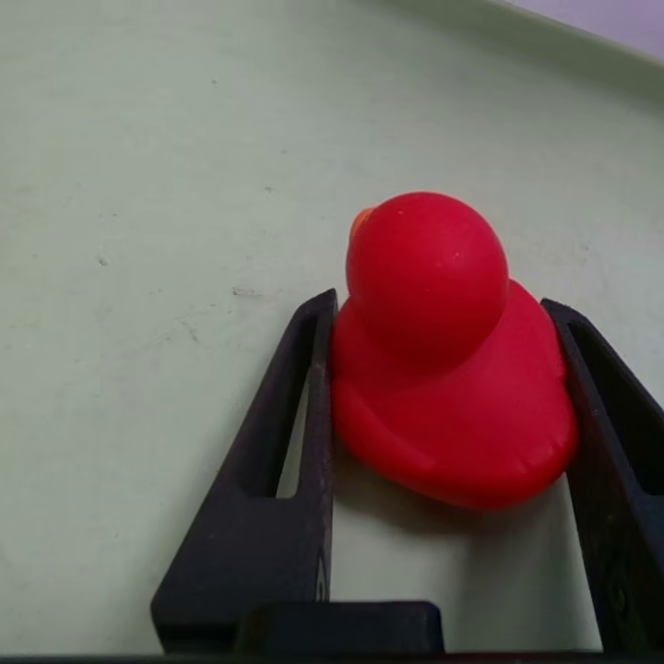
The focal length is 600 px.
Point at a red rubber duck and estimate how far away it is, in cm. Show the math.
Location: (450, 370)
Edges: (410, 193), (472, 508)
Apparent span = sqrt((472 - 410)^2 + (508 - 193)^2) = 321 px
Physical span: about 5.7 cm
Depth = focal length * physical span / apparent span = 600 * 5.7 / 321 = 10.7 cm
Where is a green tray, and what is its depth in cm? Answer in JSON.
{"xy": [35, 276], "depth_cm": 12.8}
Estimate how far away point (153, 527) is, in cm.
10.6
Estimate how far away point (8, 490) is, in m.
0.107
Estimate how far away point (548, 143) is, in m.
0.158
